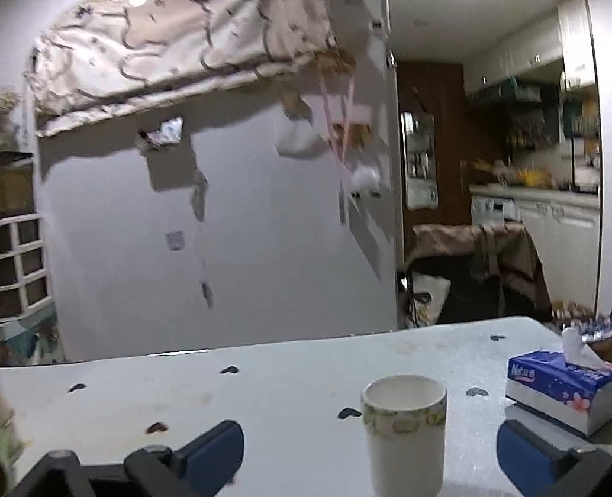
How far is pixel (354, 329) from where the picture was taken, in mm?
1361 mm

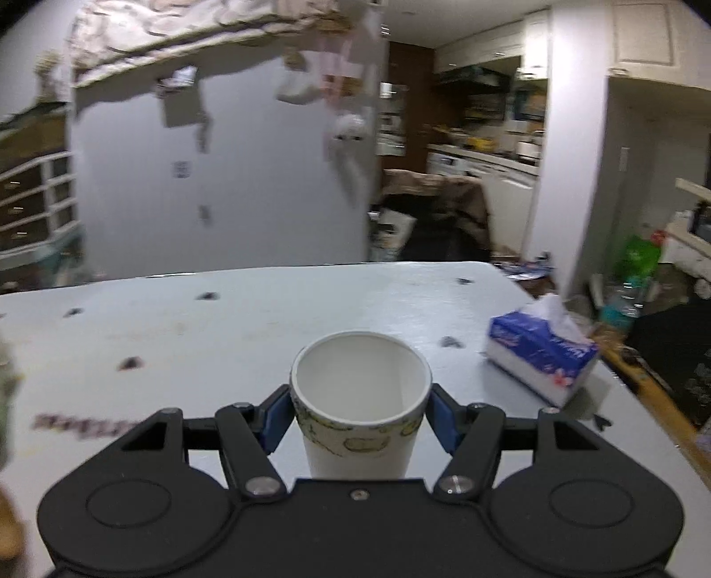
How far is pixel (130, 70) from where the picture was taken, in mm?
689 mm

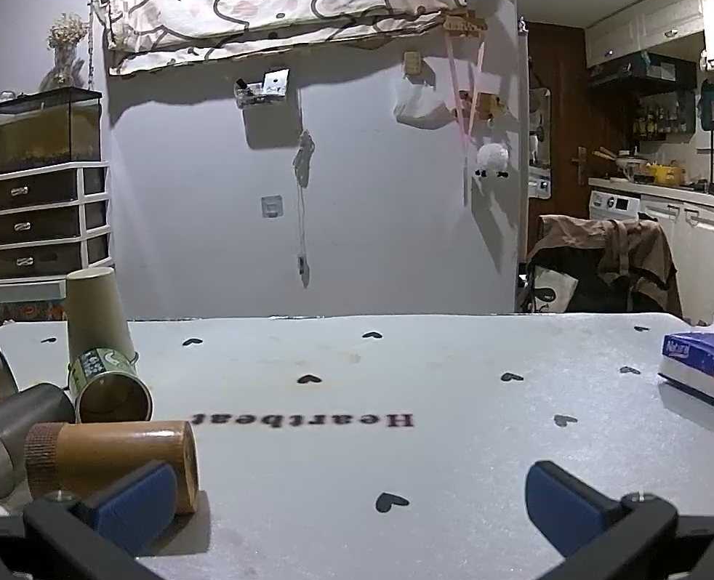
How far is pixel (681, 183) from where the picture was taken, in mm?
2670 mm

